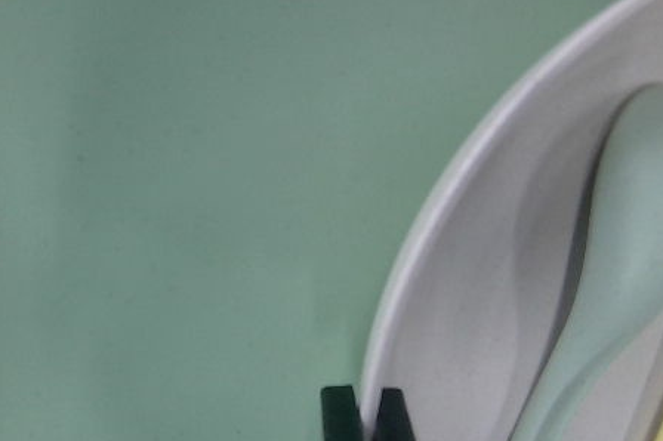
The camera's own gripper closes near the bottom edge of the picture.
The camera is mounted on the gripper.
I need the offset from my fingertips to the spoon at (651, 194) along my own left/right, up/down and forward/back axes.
7.0 cm to the right / 5.3 cm up / 2.1 cm forward
